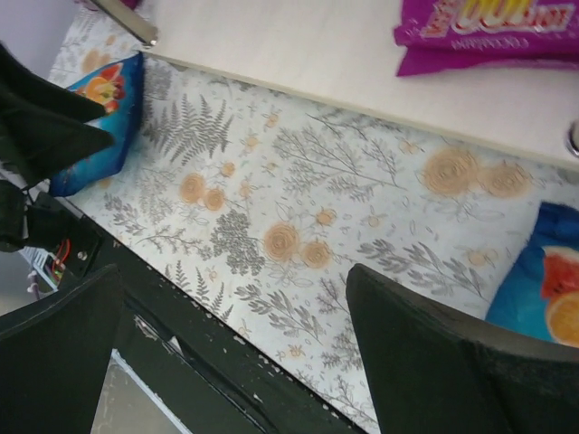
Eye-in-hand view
Input: I need to center on the magenta bag at (460, 33). Shift left or right?
Output: right
Input: The silver post at (148, 35) sideways from the fingers: how far?
Output: 109 mm left, approximately.
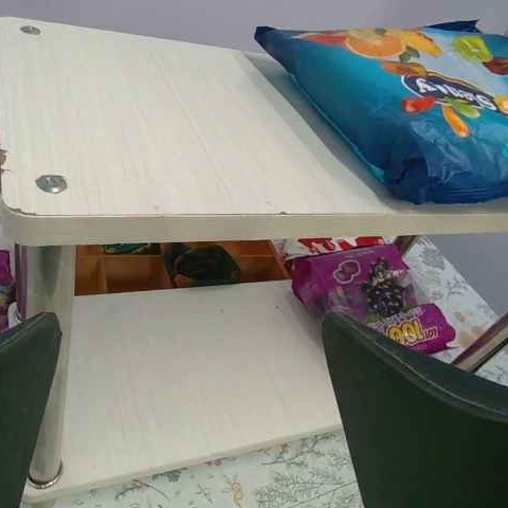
Input: I need to center on the brown divided box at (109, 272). Shift left or right?
Output: left
Input: The magenta bag at (355, 280) sideways from the fingers: how far?
Output: 184 mm right, approximately.
